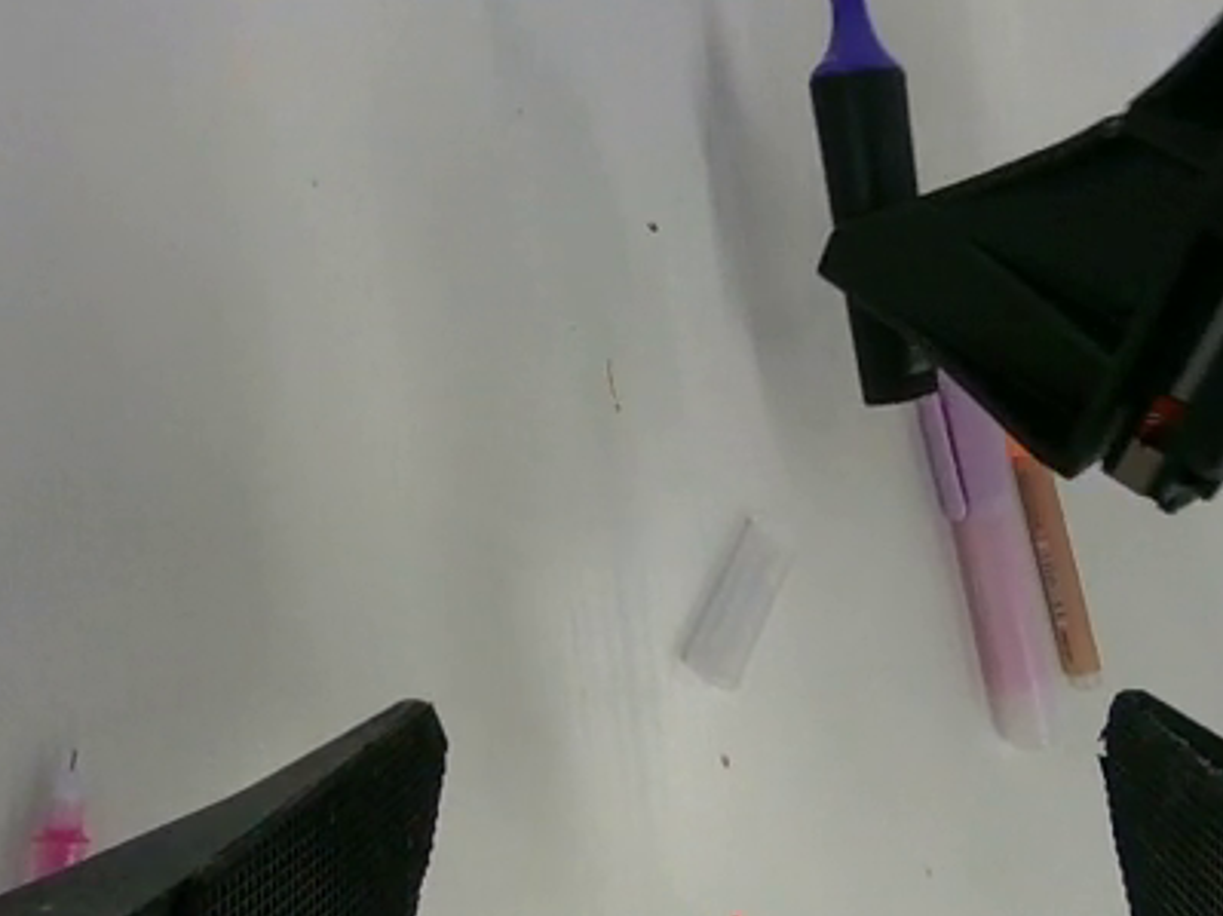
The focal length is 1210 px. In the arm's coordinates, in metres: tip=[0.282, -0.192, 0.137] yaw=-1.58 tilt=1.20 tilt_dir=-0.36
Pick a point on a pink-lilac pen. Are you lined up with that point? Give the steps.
Pink-lilac pen: pixel (56, 840)
Spot straight below the gripper: (354, 751)
Error right in the picture ≈ -0.052 m
Error up in the picture ≈ -0.016 m
Picture right, in the arm's axes = (cos(yaw), sin(yaw)) = (cos(-1.58), sin(-1.58)) = (-0.009, -1.000)
Picture up, in the arm's axes = (-sin(yaw), cos(yaw)) = (1.000, -0.009)
Move = error right * picture right + error up * picture up = -0.052 * (-0.009, -1.000) + (-0.016) * (1.000, -0.009) = (-0.016, 0.052) m
Target = tip + move = (0.282, -0.192) + (-0.016, 0.052) = (0.266, -0.140) m
Length of the move = sqrt((-0.016)^2 + 0.052^2) = 0.054 m
Lined up (within 0.02 m)? 0.054 >= 0.02, so no
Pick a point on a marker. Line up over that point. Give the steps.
Marker: pixel (859, 90)
Spot straight below the gripper: (354, 751)
Error right in the picture ≈ 0.071 m
Error up in the picture ≈ 0.140 m
Picture right, in the arm's axes = (cos(yaw), sin(yaw)) = (cos(-1.58), sin(-1.58)) = (-0.009, -1.000)
Picture up, in the arm's axes = (-sin(yaw), cos(yaw)) = (1.000, -0.009)
Move = error right * picture right + error up * picture up = 0.071 * (-0.009, -1.000) + 0.140 * (1.000, -0.009) = (0.139, -0.072) m
Target = tip + move = (0.282, -0.192) + (0.139, -0.072) = (0.421, -0.264) m
Length of the move = sqrt(0.139^2 + (-0.072)^2) = 0.157 m
Already lined up (within 0.02 m)? 0.157 >= 0.02, so no
